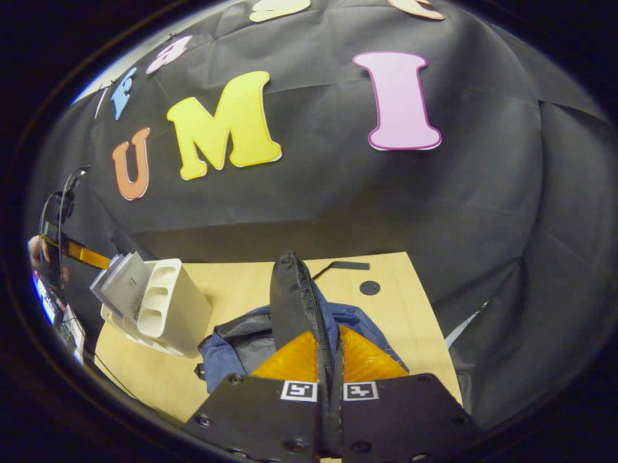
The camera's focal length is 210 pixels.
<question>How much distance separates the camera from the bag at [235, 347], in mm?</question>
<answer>381</answer>
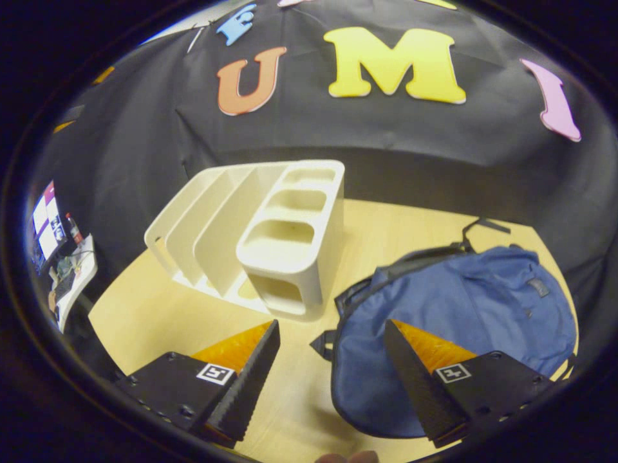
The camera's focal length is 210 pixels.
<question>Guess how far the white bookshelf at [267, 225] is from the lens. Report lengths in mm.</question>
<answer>298</answer>
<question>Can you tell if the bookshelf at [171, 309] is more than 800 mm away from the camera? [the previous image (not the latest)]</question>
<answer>No</answer>
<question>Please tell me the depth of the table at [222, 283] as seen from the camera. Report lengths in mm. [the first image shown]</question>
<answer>663</answer>
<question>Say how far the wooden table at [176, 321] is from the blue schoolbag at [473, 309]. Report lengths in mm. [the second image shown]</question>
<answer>559</answer>
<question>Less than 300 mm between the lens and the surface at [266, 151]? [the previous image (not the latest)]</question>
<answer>No</answer>
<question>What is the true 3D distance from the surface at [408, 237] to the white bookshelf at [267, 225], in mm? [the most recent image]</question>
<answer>349</answer>
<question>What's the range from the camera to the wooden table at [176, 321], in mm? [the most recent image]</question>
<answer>360</answer>
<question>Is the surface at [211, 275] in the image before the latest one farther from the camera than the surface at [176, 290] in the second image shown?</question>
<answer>Yes</answer>
